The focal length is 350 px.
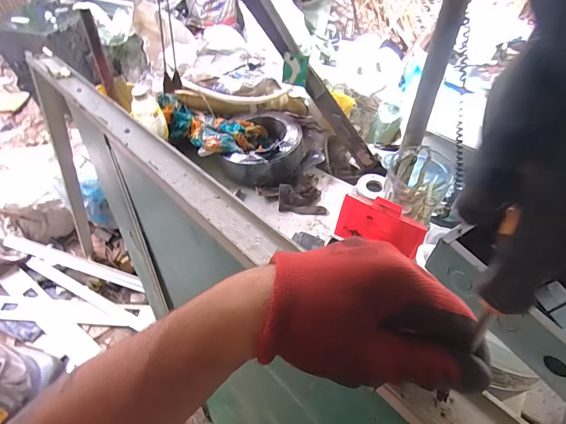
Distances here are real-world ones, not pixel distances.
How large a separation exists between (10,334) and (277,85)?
1525 mm

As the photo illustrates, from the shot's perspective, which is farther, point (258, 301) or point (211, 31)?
point (211, 31)

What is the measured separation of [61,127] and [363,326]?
1151 mm

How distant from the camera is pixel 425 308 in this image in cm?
18.6

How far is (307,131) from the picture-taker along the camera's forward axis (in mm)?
1159

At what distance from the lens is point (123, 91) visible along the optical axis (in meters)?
1.115

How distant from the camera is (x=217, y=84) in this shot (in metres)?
1.150

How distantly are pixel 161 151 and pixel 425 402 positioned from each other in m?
0.419

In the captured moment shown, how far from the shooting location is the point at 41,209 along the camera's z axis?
1725mm

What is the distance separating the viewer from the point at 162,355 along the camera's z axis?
0.670 ft

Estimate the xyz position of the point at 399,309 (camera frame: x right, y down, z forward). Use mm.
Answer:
(63, 52, 186)

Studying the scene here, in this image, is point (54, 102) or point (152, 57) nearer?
point (54, 102)

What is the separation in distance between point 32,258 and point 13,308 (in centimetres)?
24.8

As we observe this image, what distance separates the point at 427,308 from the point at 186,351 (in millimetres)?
137

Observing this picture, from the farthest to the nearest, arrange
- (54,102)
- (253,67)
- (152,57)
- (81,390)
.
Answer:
(152,57), (253,67), (54,102), (81,390)

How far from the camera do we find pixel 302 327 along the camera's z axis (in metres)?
0.186

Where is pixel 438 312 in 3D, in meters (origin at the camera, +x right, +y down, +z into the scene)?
(0.083, 0.054, 0.185)

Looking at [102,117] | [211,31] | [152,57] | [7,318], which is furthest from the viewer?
[211,31]

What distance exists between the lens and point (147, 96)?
971 mm

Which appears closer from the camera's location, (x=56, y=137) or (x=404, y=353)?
(x=404, y=353)

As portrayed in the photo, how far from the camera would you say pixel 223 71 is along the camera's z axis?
1.210 metres

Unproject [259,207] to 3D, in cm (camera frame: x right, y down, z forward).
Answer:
(-6.7, -1.4, 101.7)

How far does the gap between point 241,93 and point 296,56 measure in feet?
0.948
